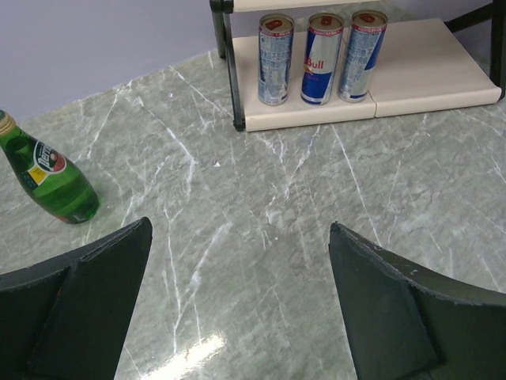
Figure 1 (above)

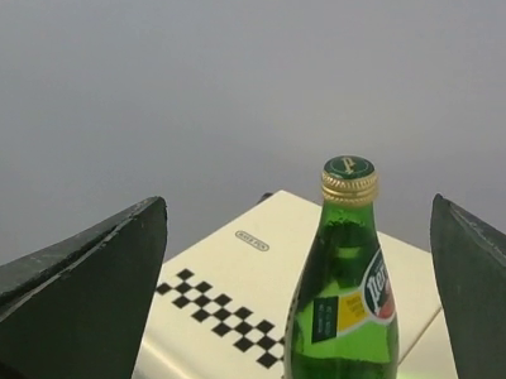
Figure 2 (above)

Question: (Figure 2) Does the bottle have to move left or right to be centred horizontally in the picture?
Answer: left

